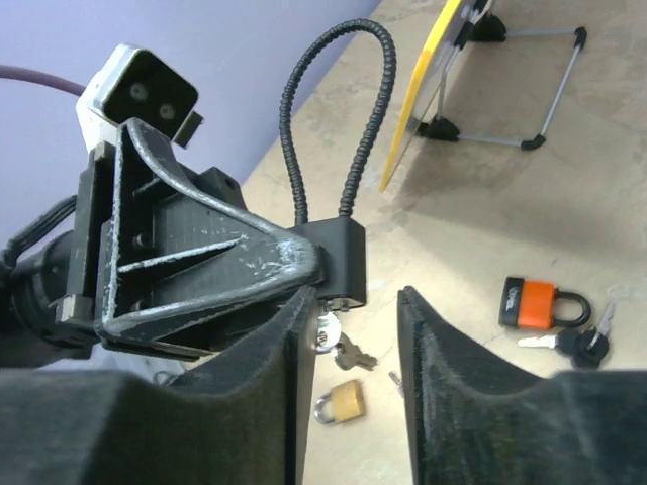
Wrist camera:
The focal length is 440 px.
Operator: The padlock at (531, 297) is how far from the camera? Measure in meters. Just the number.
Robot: 0.384
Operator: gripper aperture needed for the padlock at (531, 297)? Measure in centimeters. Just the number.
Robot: 4.2
